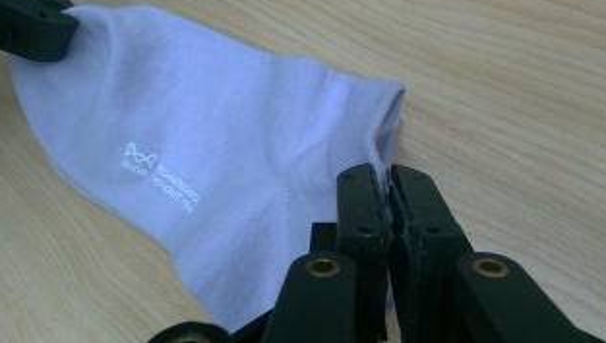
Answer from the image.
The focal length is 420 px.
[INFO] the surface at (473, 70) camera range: 16.2 cm.
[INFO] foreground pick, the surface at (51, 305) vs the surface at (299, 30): The surface at (51, 305).
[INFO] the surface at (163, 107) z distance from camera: 17.0 cm.
